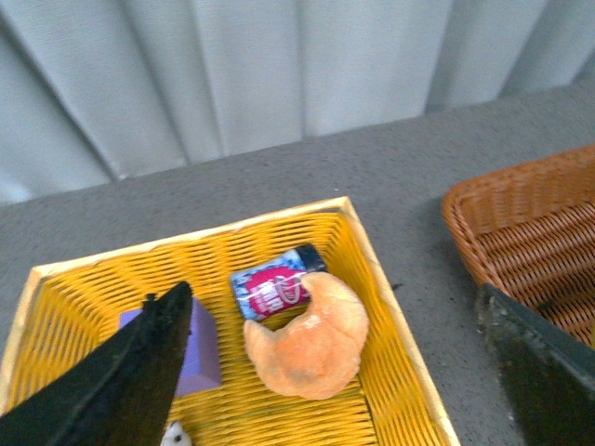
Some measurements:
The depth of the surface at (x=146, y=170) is 0.432 meters.
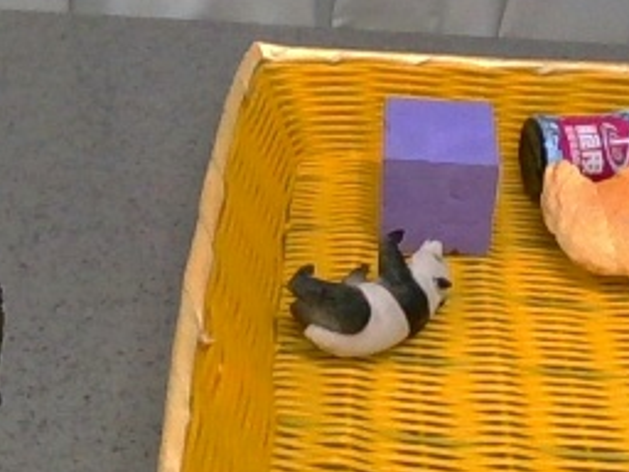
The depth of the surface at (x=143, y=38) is 0.697 meters.
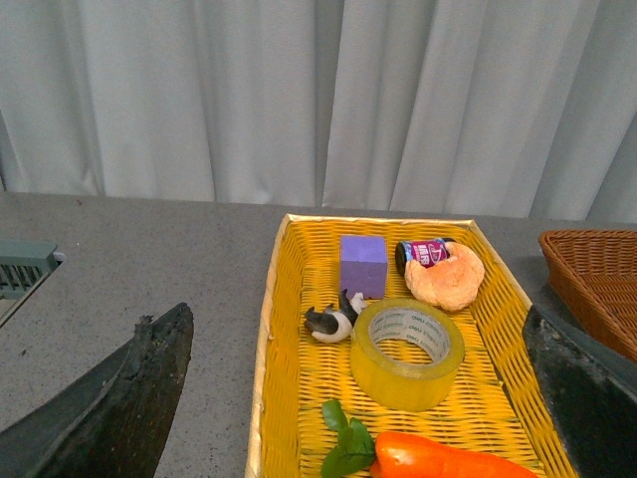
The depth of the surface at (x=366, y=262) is 0.479 meters.
